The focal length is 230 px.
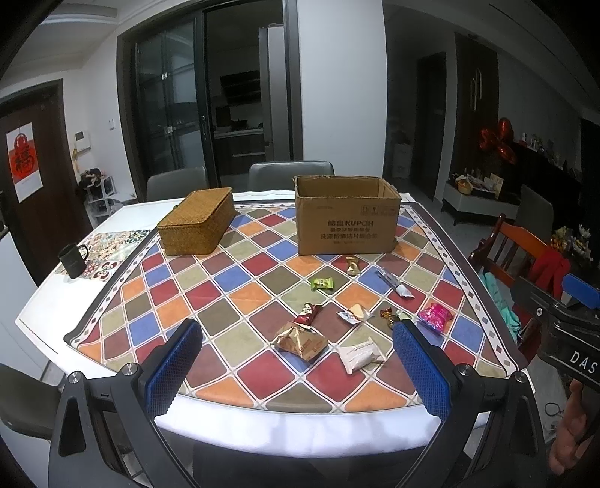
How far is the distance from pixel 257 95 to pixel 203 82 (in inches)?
82.03

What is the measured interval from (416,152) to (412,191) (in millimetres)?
733

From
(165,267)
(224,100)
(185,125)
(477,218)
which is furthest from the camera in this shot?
(224,100)

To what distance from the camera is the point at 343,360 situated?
31.1 centimetres

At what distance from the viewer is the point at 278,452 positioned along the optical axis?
0.698ft

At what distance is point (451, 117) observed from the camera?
186.5 cm

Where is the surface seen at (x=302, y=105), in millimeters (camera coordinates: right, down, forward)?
(37, -1005, 1320)

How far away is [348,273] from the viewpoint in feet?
1.607

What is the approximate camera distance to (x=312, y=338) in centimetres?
33.5

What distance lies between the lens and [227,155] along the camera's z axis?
336.2cm

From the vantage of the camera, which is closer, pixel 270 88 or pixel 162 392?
pixel 162 392

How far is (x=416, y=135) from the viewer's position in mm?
2862

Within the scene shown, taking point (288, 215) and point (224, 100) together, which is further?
point (224, 100)

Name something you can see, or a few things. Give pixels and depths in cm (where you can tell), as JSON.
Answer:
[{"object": "patterned mat", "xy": [116, 244], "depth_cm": 65.7}, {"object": "open cardboard box", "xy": [347, 225], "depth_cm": 49.8}, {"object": "woven basket", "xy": [197, 222], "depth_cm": 52.7}, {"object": "white table", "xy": [45, 300]}, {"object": "dark mug", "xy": [73, 260]}, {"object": "white packet", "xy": [361, 355], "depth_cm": 30.5}]

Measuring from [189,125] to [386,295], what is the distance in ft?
6.151

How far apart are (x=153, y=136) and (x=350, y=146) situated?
1.655m

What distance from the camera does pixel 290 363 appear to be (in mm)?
327

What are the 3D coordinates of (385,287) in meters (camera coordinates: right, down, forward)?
(0.183, 0.067, 0.451)
